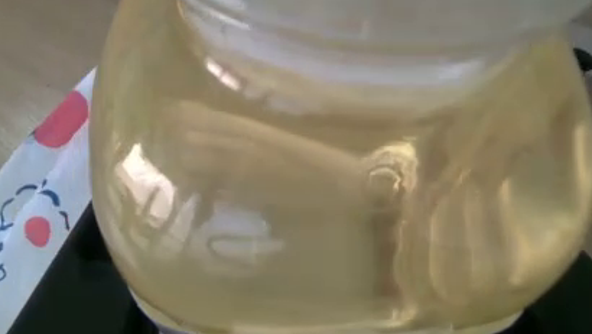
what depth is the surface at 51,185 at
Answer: 0.176 m
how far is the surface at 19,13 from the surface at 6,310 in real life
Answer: 0.417 m
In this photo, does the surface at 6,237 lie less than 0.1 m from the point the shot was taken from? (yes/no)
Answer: no
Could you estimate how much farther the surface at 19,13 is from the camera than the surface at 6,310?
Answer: 0.308 m
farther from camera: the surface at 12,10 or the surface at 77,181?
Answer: the surface at 12,10
